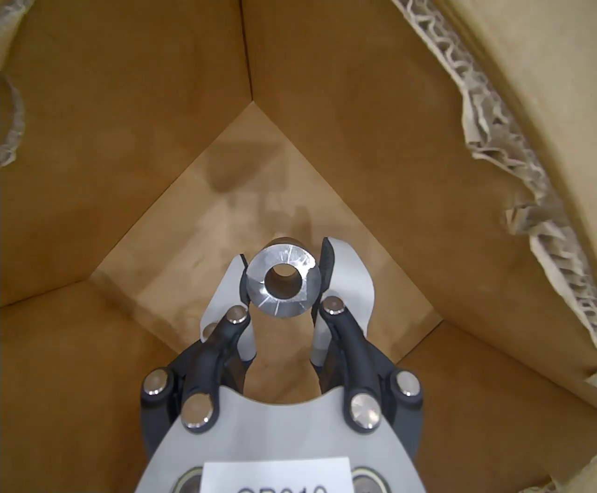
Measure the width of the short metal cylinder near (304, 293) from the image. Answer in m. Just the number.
0.036

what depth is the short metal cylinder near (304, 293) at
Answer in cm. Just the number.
11.0

